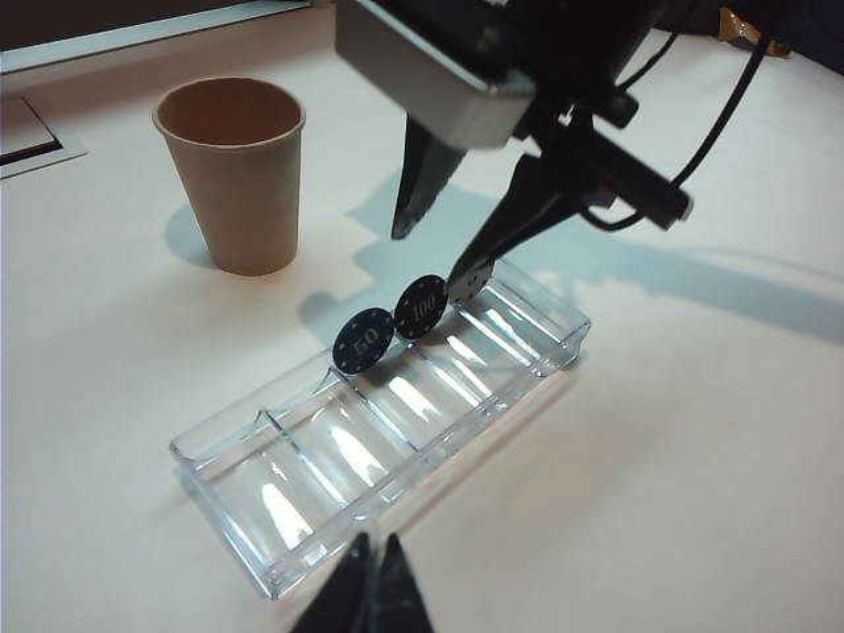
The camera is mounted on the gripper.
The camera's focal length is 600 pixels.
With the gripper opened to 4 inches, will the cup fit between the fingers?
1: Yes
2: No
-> 1
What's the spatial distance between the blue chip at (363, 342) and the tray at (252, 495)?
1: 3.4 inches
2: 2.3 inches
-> 1
